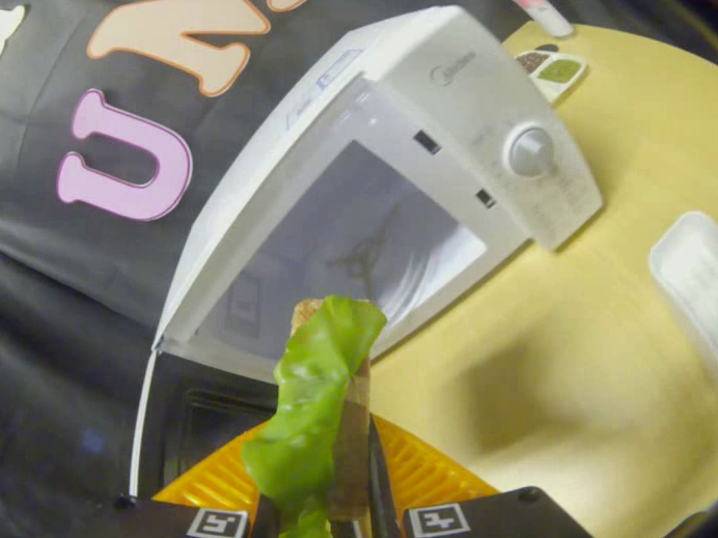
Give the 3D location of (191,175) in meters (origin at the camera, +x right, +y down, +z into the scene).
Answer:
(-0.327, -0.218, 0.578)

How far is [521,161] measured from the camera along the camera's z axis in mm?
207

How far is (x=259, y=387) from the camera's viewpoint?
334 mm

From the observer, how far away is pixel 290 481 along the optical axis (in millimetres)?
79

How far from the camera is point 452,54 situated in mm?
150

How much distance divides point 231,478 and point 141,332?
3.282ft

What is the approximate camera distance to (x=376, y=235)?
15.68 inches

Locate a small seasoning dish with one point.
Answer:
(552, 69)

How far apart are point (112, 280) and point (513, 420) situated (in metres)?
0.965

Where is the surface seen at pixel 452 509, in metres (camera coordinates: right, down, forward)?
(0.026, 0.067, 0.059)

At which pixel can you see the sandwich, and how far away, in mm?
(348, 443), 106 mm

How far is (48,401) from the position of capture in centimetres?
48.4

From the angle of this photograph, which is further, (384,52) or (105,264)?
(105,264)

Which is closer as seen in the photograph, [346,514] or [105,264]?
[346,514]

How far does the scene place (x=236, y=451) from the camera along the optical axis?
94 millimetres

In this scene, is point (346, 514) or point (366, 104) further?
point (366, 104)

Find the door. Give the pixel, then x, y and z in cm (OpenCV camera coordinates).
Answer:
(205, 422), at (-14.1, 16.5, 25.8)

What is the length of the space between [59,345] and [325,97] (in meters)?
0.915

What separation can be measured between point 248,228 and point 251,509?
216mm

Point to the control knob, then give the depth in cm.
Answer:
(531, 152), 20.1 cm

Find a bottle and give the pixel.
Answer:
[531,2]

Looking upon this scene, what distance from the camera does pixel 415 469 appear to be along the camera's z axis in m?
0.090
